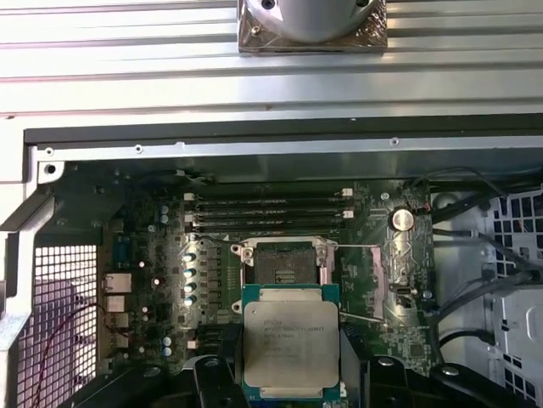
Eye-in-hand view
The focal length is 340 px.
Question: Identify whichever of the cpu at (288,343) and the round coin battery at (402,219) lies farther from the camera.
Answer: the round coin battery

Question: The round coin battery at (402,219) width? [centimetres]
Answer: approximately 2.4cm

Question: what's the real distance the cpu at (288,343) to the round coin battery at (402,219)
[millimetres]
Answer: approximately 210mm

